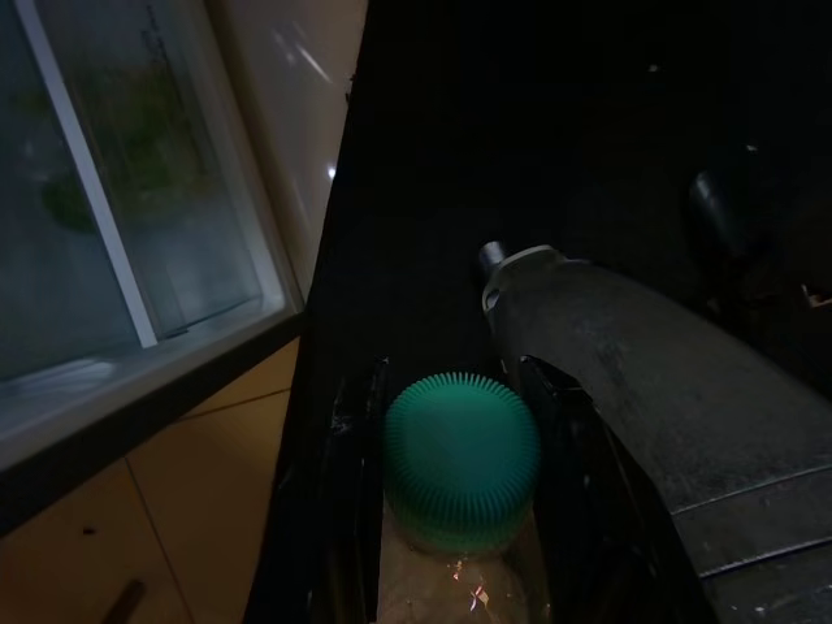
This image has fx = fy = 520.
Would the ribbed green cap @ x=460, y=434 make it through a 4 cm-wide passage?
yes
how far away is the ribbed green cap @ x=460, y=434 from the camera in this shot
about 9.3 cm
